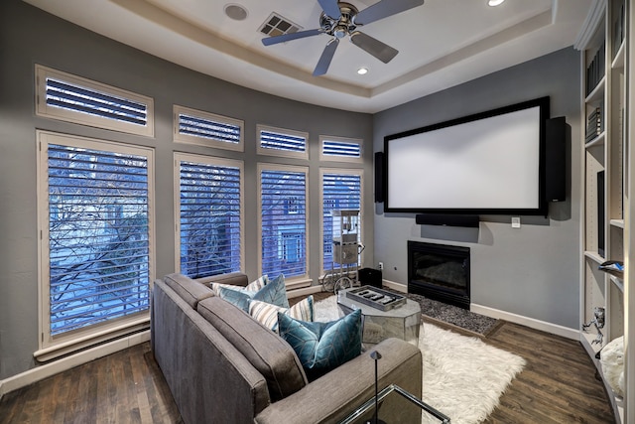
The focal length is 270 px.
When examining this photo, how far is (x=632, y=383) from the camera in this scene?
149cm

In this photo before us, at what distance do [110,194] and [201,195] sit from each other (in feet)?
3.02

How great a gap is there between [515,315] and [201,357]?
11.7 ft

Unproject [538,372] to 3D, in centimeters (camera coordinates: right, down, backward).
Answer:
(187, 136, -233)

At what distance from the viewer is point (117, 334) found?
2.74 metres

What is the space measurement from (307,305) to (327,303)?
7.43 ft

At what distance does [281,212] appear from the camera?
412cm

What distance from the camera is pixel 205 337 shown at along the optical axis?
141 cm

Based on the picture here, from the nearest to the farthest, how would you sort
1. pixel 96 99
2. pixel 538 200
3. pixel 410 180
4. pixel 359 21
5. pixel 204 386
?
pixel 204 386 → pixel 359 21 → pixel 96 99 → pixel 538 200 → pixel 410 180

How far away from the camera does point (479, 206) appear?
3615 millimetres

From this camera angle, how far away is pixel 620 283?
1973 millimetres

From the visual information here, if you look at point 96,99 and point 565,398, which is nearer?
point 565,398

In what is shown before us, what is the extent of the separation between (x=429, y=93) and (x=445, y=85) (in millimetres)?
308

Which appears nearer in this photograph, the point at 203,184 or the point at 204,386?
the point at 204,386

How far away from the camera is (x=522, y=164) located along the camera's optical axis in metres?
3.24

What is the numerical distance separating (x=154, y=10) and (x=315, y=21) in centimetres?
147

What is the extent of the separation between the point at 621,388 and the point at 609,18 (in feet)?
8.20

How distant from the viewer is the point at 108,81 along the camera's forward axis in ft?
8.82

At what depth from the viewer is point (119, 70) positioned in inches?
109

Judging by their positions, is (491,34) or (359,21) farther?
(491,34)

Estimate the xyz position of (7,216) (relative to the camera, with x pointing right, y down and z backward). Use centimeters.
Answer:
(-245, 4, -217)

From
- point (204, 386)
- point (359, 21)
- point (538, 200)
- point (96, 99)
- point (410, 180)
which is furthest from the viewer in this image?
point (410, 180)

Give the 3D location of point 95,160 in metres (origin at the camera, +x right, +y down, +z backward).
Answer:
(-2.11, -0.49, -2.61)
